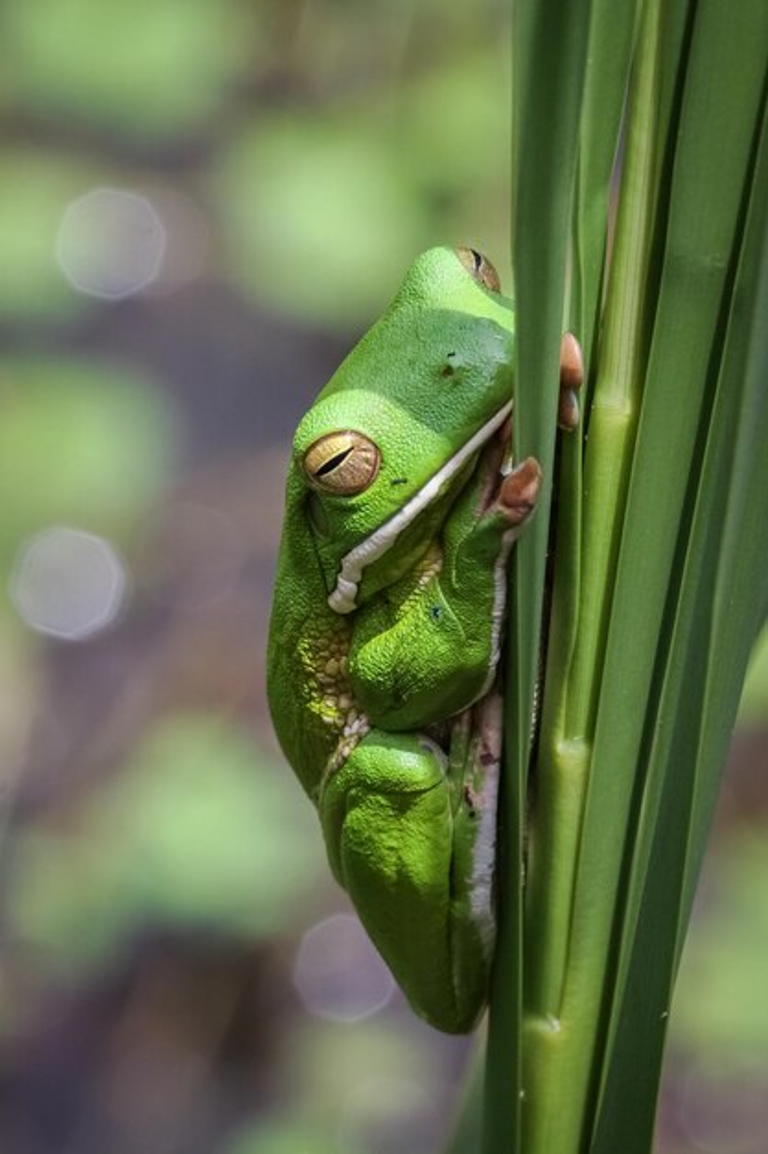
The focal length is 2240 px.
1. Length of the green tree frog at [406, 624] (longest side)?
72 mm
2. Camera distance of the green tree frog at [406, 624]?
214 mm
